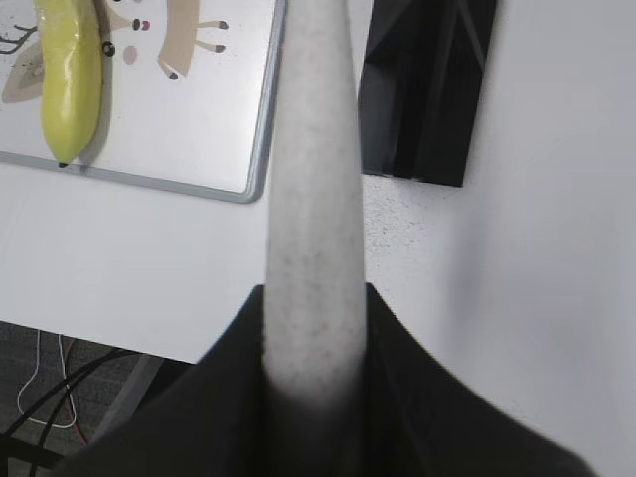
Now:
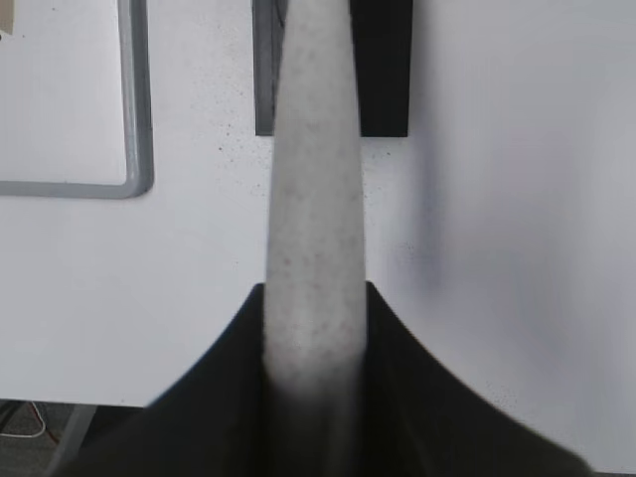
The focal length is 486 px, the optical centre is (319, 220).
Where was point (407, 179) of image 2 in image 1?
[458, 219]
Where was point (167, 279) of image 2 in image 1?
[259, 270]
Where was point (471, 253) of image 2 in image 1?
[501, 286]
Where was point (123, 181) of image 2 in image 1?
[243, 190]
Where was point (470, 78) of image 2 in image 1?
[516, 150]
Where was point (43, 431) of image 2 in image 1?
[73, 423]
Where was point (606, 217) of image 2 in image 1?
[614, 272]
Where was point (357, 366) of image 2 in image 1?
on the gripper
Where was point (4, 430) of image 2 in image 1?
[38, 417]
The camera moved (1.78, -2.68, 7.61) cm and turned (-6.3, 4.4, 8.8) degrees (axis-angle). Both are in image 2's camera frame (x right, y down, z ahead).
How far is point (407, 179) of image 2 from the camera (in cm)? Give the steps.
Same point in image 1: (458, 219)
Lens distortion: small
Without the rotation = (458, 219) rotated by (6.3, -4.4, -8.8) degrees = (414, 148)
Shift in y = 148 − 179 = -31 px
Pixels from centre = 148 − 220 = -72 px
Depth = (focal length × move down − pixels from centre × move ahead) / shift = (486 × (-2.68) − (-72) × 7.61) / (-31) = (-1302.48 − (-547.92)) / (-31) = -754.56 / (-31) = 24.3 cm
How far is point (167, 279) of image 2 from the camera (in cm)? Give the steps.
Same point in image 1: (259, 270)
Lens distortion: small
Without the rotation = (259, 270) rotated by (6.3, -4.4, -8.8) degrees = (226, 228)
Shift in x = 226 − 167 = 59 px
Pixels from centre = 226 − 319 = -93 px
Depth = (focal length × move right − pixels from centre × move ahead) / shift = (486 × 1.78 − (-93) × 7.61) / 59 = (865.08 − (-707.73)) / 59 = 1572.81 / 59 = 26.7 cm
